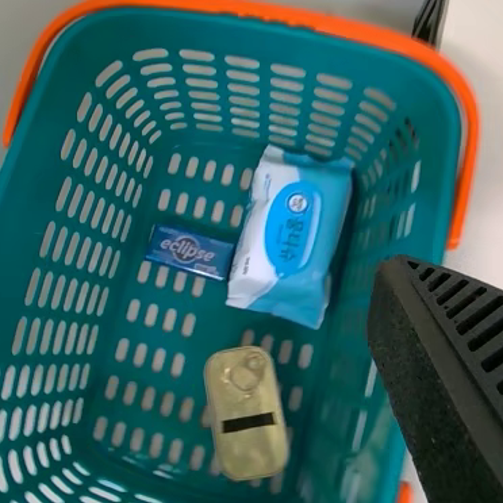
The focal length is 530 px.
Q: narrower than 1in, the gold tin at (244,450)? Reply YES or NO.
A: NO
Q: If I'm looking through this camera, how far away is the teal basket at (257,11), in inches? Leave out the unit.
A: 13.3
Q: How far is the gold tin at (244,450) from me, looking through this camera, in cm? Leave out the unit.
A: 41.3
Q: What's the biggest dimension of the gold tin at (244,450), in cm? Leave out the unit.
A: 10.2
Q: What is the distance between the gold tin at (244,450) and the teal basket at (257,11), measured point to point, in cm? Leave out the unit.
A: 32.4
